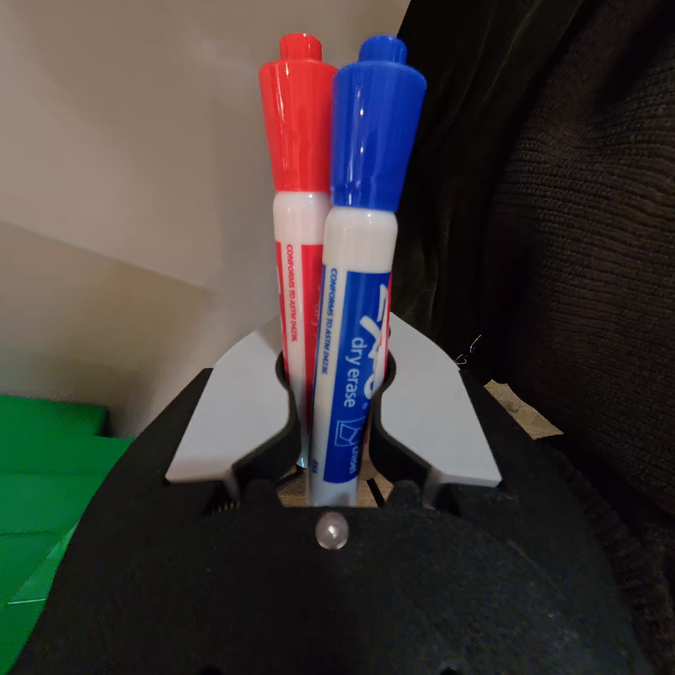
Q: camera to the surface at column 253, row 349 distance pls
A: 10.2 centimeters
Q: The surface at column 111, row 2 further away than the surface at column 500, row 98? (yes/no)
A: no
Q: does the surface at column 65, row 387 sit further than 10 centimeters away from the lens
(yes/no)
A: yes
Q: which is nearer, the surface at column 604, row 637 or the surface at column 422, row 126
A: the surface at column 604, row 637
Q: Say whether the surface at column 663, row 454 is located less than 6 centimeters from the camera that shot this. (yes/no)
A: no
